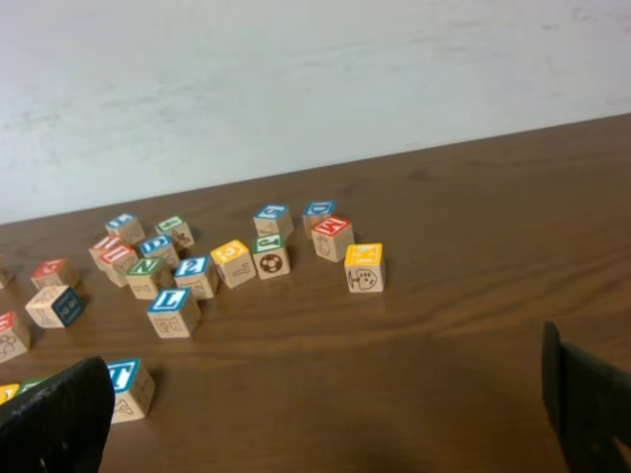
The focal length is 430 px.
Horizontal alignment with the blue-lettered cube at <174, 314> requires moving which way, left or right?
left
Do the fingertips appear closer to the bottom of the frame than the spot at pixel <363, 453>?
no
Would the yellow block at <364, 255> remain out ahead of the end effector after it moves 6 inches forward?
yes
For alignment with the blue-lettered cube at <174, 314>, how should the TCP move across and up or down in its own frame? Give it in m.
left 0.119 meters, then down 0.133 meters
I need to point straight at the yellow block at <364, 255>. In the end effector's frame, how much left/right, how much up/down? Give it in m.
right 0.038 meters, then down 0.096 meters
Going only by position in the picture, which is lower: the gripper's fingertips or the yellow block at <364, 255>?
the gripper's fingertips
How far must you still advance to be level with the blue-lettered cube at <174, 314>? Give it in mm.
217 millimeters
